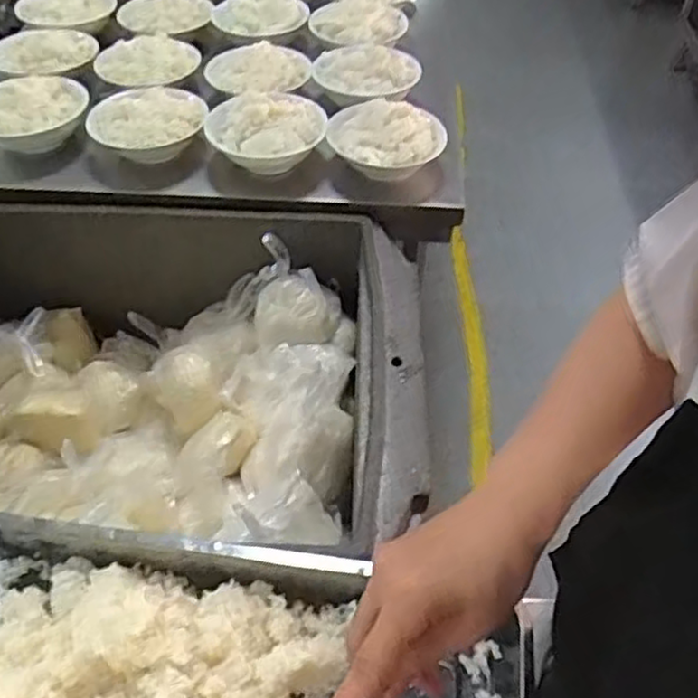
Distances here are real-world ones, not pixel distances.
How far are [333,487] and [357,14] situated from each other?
0.885m

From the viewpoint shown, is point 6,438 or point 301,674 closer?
point 301,674

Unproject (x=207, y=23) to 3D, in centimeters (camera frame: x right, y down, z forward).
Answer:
(-26.0, -59.8, 132.7)

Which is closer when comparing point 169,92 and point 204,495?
point 204,495

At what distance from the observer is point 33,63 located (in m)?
1.183

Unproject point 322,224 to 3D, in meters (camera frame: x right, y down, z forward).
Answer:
(-0.037, -0.174, 1.008)

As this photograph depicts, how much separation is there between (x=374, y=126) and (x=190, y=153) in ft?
0.889

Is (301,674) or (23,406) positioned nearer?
(301,674)

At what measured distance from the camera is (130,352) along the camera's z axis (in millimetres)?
1123

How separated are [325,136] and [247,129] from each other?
11.0 cm

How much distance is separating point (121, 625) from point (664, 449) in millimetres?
423

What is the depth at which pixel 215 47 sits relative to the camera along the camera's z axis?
4.266 feet

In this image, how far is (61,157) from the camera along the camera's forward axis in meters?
1.117

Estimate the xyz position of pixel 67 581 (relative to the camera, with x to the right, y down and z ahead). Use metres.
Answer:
(-0.240, 0.198, 0.615)

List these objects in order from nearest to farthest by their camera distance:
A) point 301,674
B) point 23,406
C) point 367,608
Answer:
point 367,608
point 301,674
point 23,406

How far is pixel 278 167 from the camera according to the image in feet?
3.345

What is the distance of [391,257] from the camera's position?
990 mm

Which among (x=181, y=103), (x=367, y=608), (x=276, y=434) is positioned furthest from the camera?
(x=181, y=103)

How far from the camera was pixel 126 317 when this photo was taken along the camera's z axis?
3.852ft

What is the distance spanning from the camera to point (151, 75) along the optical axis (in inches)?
45.47

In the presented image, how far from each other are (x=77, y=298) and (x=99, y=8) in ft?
1.855

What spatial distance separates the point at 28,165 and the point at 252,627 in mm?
840

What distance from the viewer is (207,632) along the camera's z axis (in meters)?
0.572
